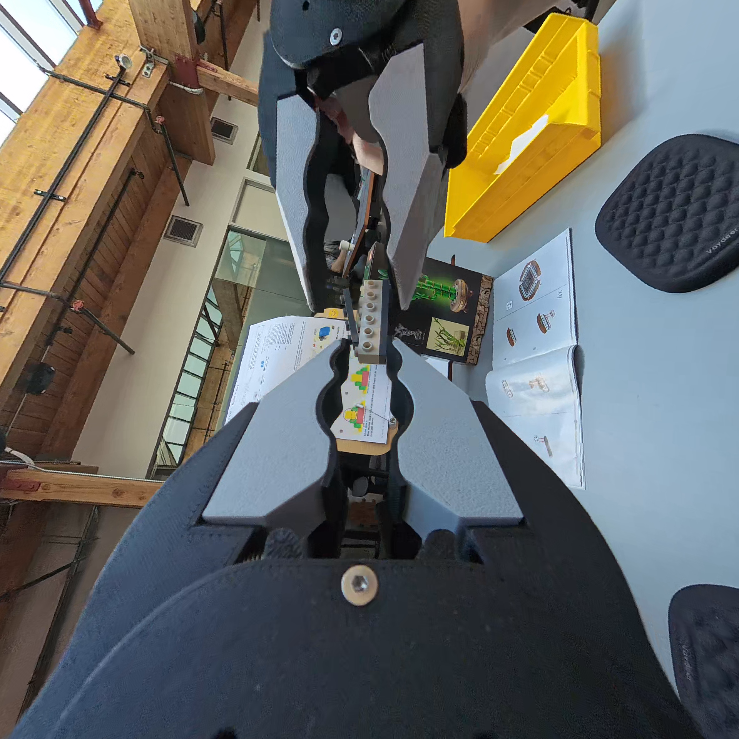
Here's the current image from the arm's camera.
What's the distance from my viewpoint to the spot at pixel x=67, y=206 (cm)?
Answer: Roughly 289.4 centimetres.
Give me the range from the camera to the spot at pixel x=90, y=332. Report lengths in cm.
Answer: Roughly 372.8 centimetres.
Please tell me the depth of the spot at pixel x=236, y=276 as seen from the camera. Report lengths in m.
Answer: Roughly 4.658 metres.
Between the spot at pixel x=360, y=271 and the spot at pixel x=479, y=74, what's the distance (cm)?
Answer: Roughly 198.9 centimetres.
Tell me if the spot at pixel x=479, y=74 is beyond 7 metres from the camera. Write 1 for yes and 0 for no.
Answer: 0
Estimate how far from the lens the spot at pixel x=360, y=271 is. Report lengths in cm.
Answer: Roughly 343.4 centimetres.
